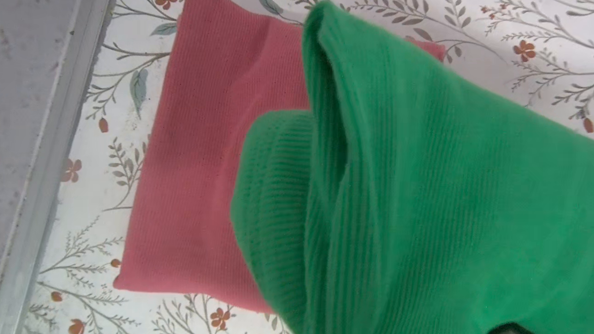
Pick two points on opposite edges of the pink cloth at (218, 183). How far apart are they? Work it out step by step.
Physical size: about 17.0 cm
Edges: (192, 293), (259, 15)
Size in the image = sqrt((259 - 192)^2 + (293 - 15)^2) = 286 px
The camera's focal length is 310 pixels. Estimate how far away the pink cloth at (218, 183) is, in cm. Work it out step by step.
Depth = focal length * physical size / size in the image = 310 * 17.0 / 286 = 18.4 cm
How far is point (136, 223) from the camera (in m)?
0.181
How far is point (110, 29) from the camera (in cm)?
22.3
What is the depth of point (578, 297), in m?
0.130
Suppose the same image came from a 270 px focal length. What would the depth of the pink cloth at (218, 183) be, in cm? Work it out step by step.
Depth = focal length * physical size / size in the image = 270 * 17.0 / 286 = 16.0 cm
